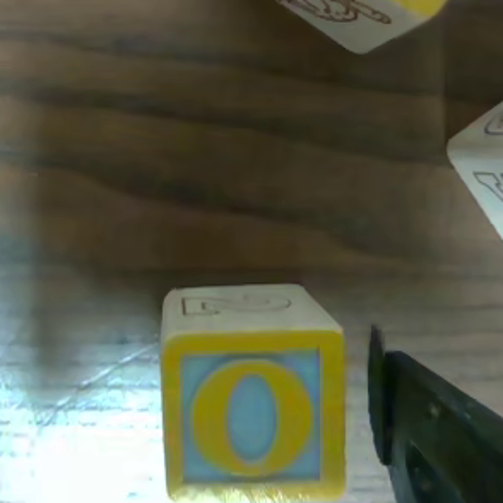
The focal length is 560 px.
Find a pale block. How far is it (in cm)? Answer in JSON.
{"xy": [254, 385], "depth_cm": 8.8}
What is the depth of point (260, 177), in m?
0.12
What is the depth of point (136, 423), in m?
0.12
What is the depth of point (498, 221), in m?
0.11
